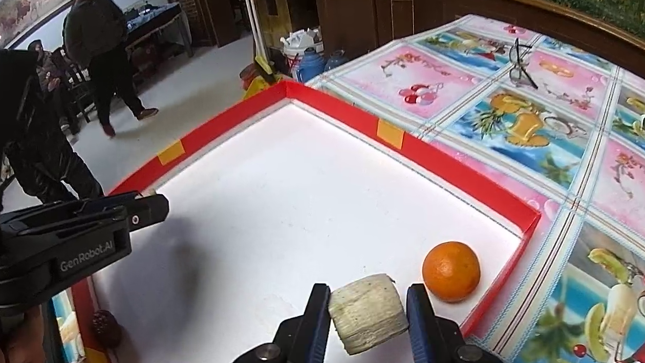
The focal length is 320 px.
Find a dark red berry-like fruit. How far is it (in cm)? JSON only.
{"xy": [107, 328], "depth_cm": 13.5}
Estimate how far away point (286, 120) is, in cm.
27.0
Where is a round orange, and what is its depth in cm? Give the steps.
Pixel: (451, 272)
Opposite edges: (451, 241), (451, 303)
Apparent size = 303 - 241 = 62 px
Actual size ~ 3.1 cm
Depth = focal length * actual size / apparent size = 320 * 3.1 / 62 = 16.0 cm
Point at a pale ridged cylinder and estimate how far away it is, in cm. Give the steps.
Pixel: (369, 320)
Opposite edges: (334, 326), (400, 299)
Apparent size = sqrt((400 - 334)**2 + (326 - 299)**2) = 71 px
Actual size ~ 2.5 cm
Depth = focal length * actual size / apparent size = 320 * 2.5 / 71 = 11.3 cm
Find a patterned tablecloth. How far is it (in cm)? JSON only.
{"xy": [601, 195], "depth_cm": 20.2}
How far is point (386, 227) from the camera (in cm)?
19.0
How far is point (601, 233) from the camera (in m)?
0.18
